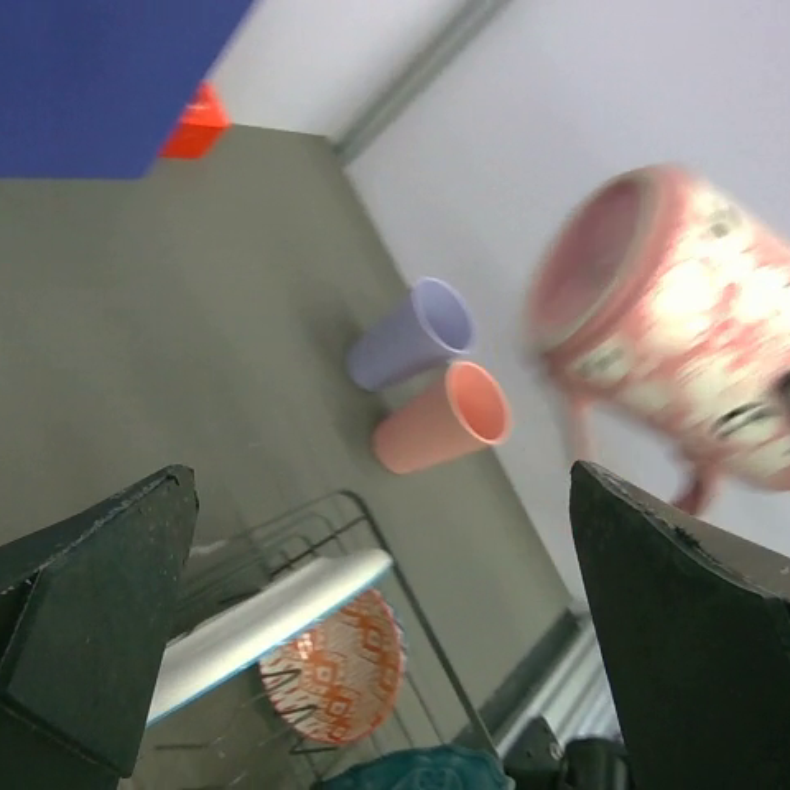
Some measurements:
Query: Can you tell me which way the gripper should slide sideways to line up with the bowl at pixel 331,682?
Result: left
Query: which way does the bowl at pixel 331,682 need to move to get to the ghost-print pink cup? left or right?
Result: right
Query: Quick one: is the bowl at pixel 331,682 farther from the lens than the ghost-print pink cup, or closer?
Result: farther
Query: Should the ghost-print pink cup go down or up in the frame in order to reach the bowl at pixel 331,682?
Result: down
